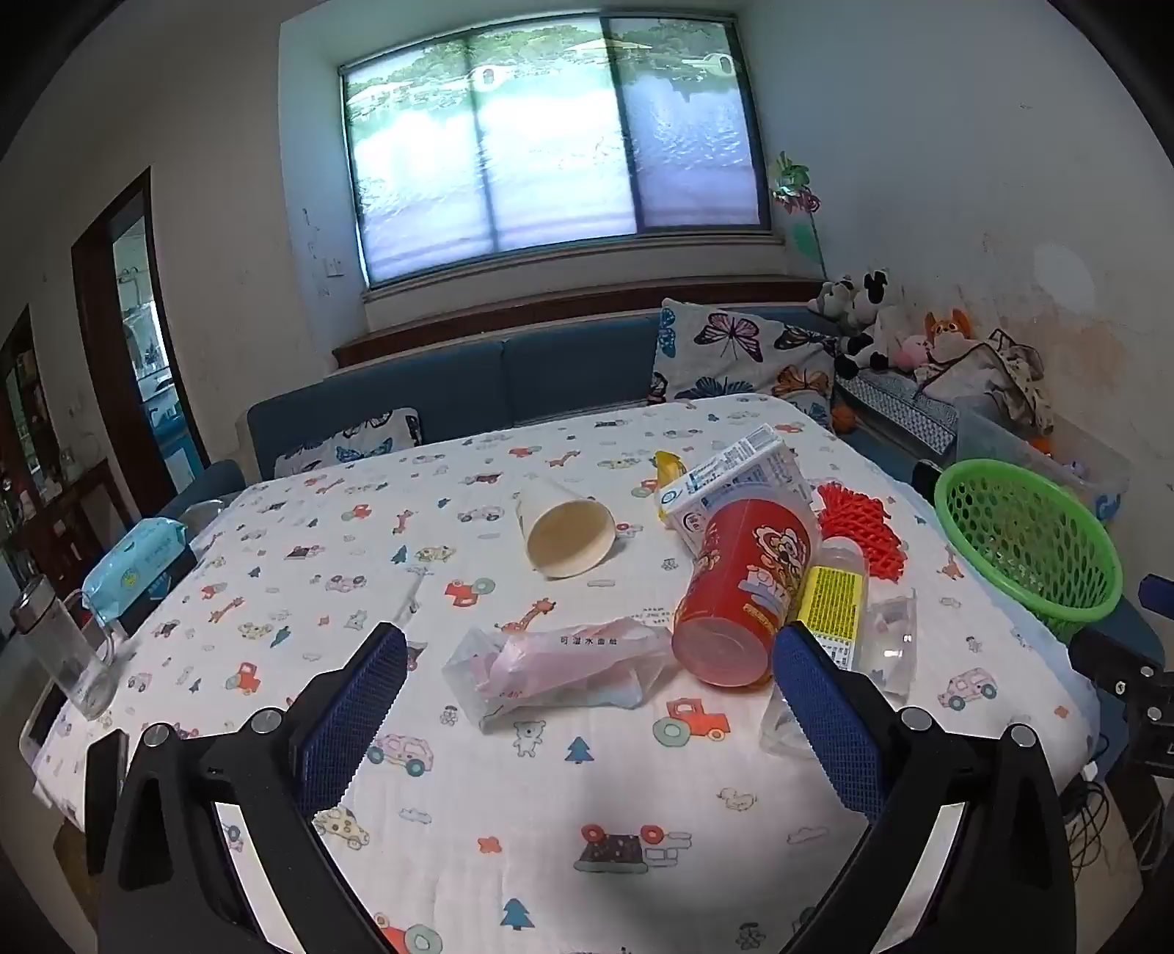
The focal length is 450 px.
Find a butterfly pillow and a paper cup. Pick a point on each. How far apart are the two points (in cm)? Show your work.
Butterfly pillow: pixel (711, 352), depth ≈ 124.9 cm
Paper cup: pixel (569, 531), depth ≈ 36.9 cm
Offset across the image ≈ 59.9 cm
Depth offset = 124.9 - 36.9 = 88.0 cm
Distance = √(offset across the image² + depth offset²) = √(59.9² + 88.0²) = 106.5 cm
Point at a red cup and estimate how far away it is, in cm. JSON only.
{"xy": [752, 561], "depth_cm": 24.0}
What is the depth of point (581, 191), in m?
1.775
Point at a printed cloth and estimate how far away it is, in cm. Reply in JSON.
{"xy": [560, 829], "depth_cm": 19.0}
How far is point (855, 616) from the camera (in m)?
0.218
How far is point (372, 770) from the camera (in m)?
0.224
